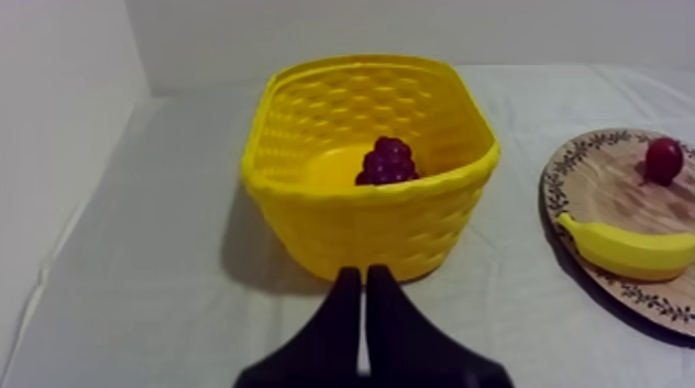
Prompt: From where the camera is, is the grapes located at 386,161 the more distant one compared to the spot at 169,109?
(1) No
(2) Yes
Response: 1

Prompt: is the banana located at 626,248 further away than 200 mm from cam
(1) Yes
(2) No
Response: 1

Prompt: For my depth test, please say which of the board located at 598,172 and the basket located at 368,221 is the farther object.
(1) the basket
(2) the board
Response: 2

Prompt: distance the banana located at 626,248 and the board located at 598,172
(1) 275 mm
(2) 165 mm
Response: 2

Prompt: Next: the spot at 624,245 or the spot at 48,52, which is closer to the camera?
(1) the spot at 624,245
(2) the spot at 48,52
Response: 1

Prompt: Measure the straight-line distance from the basket located at 368,221 to the grapes located at 386,161.
(1) 201 mm
(2) 371 mm
(3) 109 mm
Response: 3

Prompt: What margin of depth does the spot at 574,58 have over the spot at 72,317?
(1) 686 mm
(2) 329 mm
(3) 1427 mm
Response: 2

